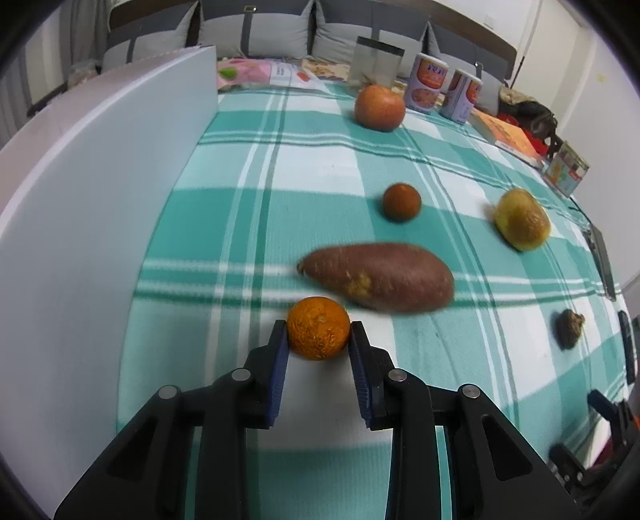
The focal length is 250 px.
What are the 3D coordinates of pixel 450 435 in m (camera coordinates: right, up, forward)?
(0.043, -0.055, 0.057)

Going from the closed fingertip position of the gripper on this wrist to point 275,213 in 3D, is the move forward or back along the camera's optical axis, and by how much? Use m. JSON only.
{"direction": "forward", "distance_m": 0.044}

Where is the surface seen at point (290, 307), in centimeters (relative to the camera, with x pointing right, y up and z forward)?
(-1.5, -2.4, 13.7)

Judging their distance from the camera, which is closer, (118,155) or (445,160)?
(118,155)

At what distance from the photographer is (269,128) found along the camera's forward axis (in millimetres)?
249

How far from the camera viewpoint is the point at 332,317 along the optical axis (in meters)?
0.108

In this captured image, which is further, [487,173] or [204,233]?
[487,173]

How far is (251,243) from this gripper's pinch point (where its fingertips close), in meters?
0.069

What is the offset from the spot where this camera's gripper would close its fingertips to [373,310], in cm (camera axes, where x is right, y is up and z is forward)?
(3.4, 0.8, 1.1)

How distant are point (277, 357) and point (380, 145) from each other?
0.257 m

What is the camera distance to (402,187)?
17.4cm

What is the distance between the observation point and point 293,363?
0.119 meters

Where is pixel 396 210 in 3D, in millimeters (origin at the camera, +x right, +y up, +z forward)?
(59, 41, 175)

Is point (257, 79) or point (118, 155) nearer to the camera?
point (118, 155)

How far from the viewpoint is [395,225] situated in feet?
0.603

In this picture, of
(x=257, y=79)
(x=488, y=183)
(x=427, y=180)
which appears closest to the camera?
(x=427, y=180)

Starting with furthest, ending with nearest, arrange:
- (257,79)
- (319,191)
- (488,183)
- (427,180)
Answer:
(257,79), (488,183), (427,180), (319,191)

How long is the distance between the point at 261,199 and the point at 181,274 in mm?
82

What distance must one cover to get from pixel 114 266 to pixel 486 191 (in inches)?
14.47

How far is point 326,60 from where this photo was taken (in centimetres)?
86.7

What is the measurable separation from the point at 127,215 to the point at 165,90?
0.100 metres

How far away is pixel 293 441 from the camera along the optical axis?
0.317 feet

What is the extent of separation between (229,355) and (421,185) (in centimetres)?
22.3

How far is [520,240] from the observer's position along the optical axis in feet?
0.598

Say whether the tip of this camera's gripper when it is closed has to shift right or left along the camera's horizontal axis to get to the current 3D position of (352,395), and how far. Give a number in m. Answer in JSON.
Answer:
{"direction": "right", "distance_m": 0.018}

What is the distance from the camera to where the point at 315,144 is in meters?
0.236

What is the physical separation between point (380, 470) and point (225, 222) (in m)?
0.181
